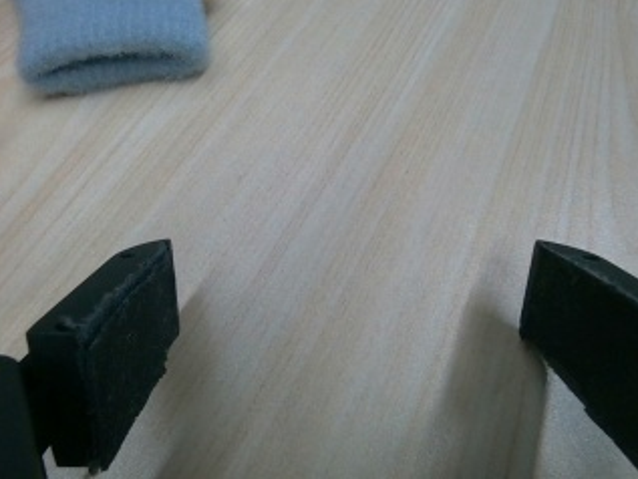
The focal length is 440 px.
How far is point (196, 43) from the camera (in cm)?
13.3
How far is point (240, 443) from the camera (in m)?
0.092
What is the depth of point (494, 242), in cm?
11.5
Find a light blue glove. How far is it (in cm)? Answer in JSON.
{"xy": [103, 41], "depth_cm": 12.5}
